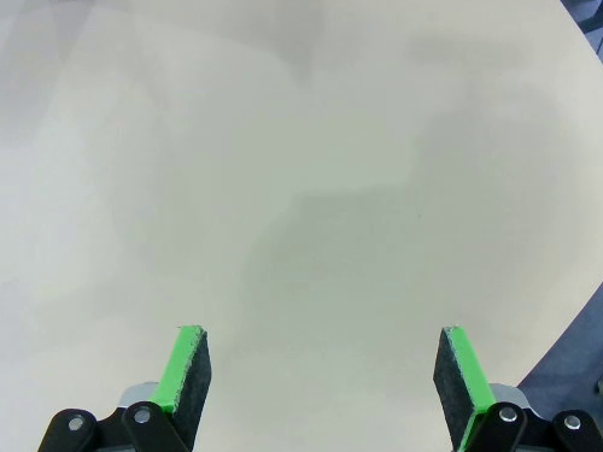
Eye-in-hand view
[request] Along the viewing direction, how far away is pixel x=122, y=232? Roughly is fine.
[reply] approximately 26 cm
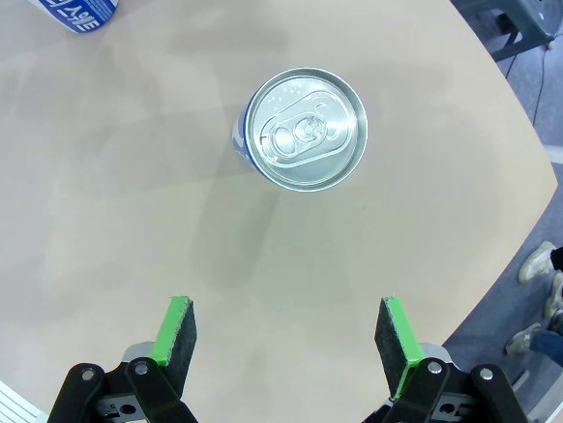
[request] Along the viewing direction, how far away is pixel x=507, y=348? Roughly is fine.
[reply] approximately 154 cm
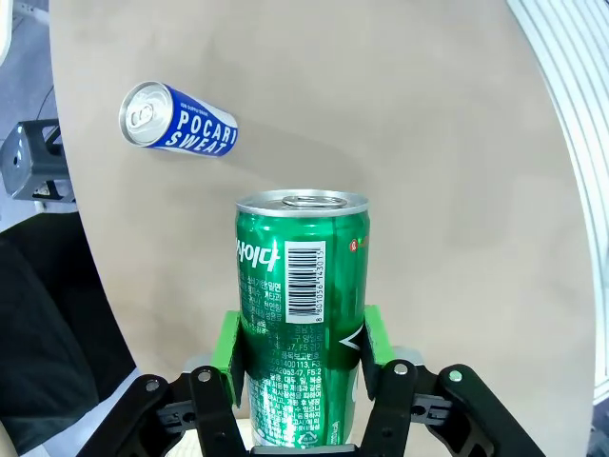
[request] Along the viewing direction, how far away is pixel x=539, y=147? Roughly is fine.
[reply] approximately 29 cm
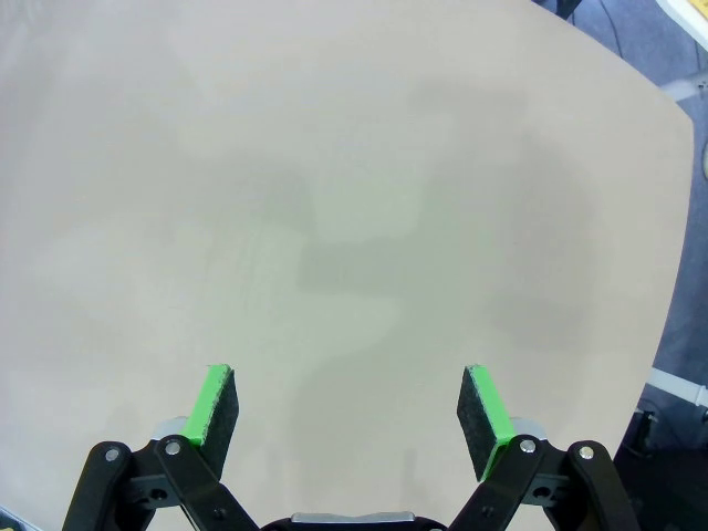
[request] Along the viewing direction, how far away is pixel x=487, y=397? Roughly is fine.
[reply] approximately 11 cm
